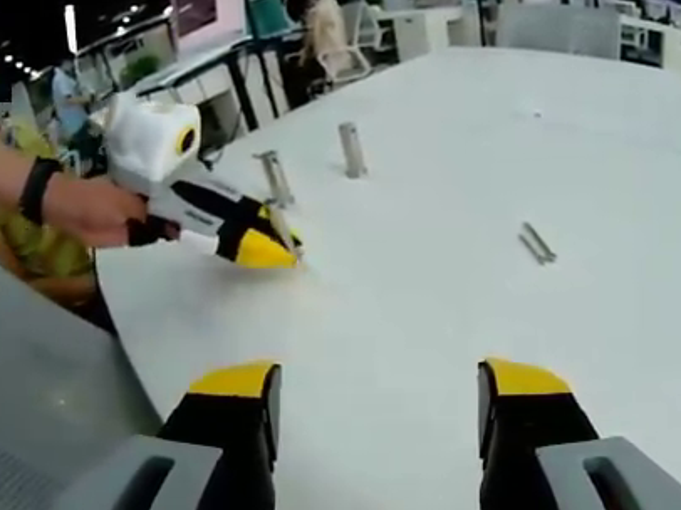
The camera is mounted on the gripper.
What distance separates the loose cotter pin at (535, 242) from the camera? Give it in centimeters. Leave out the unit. 26.4
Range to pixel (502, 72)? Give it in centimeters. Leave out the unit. 67.1
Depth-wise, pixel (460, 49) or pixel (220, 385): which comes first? pixel (220, 385)
